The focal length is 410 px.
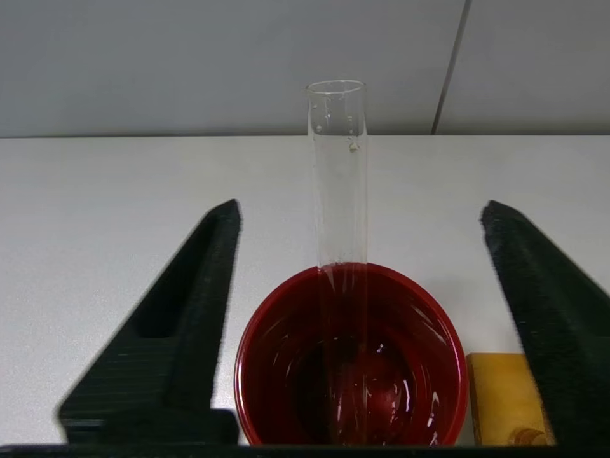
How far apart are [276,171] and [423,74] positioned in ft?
0.389

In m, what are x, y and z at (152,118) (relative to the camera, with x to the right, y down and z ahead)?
(-0.112, -0.082, 0.308)

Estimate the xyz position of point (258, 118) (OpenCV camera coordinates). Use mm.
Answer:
(-33, -80, 300)

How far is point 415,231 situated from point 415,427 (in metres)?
0.122

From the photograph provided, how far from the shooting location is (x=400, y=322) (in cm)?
18.3

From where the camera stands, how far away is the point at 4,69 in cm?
27.5

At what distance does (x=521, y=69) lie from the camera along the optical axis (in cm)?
24.3

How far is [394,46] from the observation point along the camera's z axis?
0.237 m

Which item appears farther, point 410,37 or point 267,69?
point 267,69

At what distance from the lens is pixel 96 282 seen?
0.271 m

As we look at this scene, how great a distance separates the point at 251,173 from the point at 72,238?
0.425 ft

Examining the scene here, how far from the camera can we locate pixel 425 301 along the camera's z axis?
0.151m

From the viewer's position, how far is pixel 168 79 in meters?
0.272

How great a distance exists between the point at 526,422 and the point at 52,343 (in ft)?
0.883

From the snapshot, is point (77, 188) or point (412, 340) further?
point (77, 188)

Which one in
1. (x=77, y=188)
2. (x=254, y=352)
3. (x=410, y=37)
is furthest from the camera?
(x=77, y=188)

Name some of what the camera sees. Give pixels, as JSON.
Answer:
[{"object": "dark red cup", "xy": [350, 355]}, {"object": "empty clear tube", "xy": [337, 172]}]

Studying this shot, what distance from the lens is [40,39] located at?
0.251 m
